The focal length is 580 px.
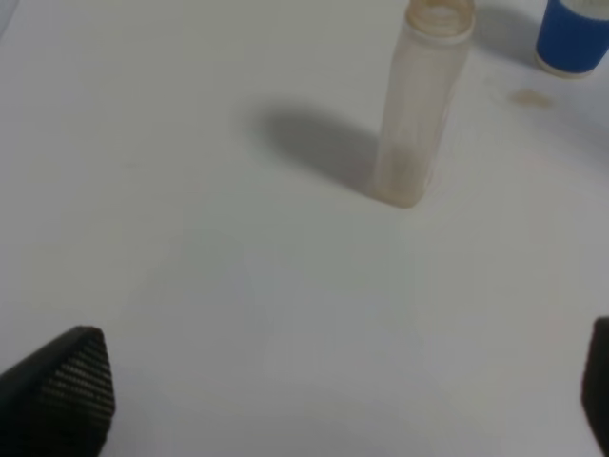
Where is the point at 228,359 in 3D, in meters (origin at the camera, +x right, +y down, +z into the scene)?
(-0.050, 0.078, 0.356)

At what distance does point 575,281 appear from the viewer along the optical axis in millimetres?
410

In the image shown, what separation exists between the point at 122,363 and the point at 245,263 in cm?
10.3

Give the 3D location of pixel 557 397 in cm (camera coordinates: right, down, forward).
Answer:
(15.0, 10.0, 35.4)

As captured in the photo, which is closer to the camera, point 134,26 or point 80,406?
point 80,406

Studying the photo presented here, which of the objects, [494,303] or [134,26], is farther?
[134,26]

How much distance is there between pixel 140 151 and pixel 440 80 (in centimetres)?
24.2

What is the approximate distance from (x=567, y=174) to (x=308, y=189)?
0.214 metres

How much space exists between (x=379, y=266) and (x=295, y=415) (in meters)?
0.123

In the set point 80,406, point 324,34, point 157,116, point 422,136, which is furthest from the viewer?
point 324,34

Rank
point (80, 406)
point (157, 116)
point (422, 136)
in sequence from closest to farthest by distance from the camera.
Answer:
point (80, 406)
point (422, 136)
point (157, 116)

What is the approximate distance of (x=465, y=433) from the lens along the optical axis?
0.336 metres

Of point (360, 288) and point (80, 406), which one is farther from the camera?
point (360, 288)

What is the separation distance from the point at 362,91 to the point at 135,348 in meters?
0.306

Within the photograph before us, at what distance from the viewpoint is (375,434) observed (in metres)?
0.333

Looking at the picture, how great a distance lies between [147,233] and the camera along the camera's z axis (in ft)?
1.356

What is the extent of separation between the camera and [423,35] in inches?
13.36

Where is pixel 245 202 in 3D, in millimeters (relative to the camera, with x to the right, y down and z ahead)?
(-48, -23, 438)

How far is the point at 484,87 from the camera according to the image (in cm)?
54.4

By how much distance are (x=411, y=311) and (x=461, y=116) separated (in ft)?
0.701

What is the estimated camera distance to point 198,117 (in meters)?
0.494

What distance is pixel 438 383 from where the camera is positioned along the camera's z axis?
1.164 ft

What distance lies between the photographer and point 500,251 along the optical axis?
0.423 meters
